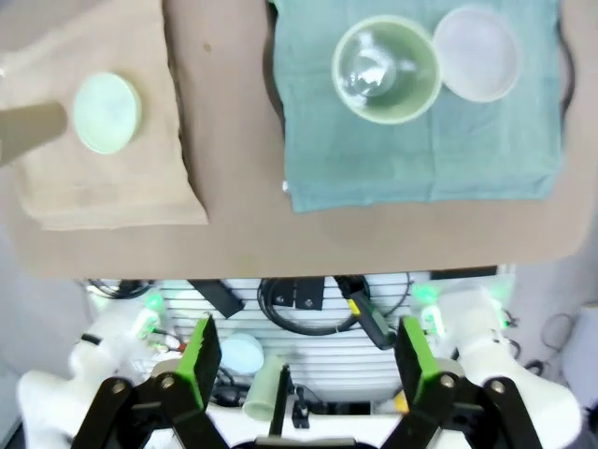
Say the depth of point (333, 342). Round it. 79cm
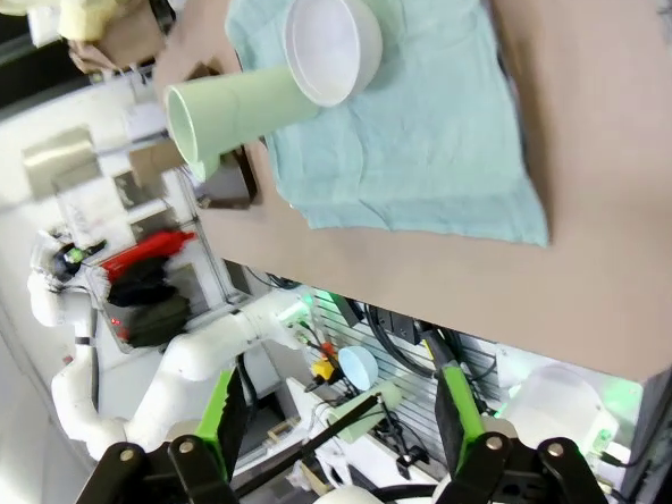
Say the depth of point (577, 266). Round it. 29cm
